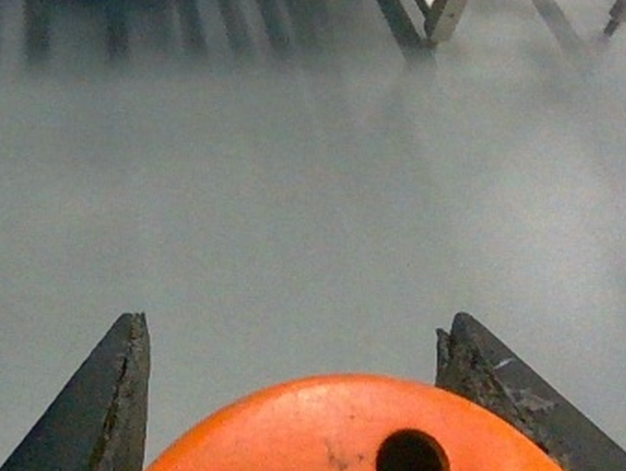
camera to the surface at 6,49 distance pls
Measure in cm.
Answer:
The camera is 145.0 centimeters from the surface at 6,49.
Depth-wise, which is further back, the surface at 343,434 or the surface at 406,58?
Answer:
Looks like the surface at 406,58.
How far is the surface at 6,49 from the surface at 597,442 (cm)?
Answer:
Somewhere around 157.7 centimeters.
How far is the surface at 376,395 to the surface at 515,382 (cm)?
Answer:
My estimate is 1.8 centimeters.
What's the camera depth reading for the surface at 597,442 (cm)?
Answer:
It's about 7.6 centimeters away.
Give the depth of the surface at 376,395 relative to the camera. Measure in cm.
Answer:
Its depth is about 7.1 centimeters.
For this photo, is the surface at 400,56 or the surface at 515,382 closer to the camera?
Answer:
The surface at 515,382 is nearer the lens.
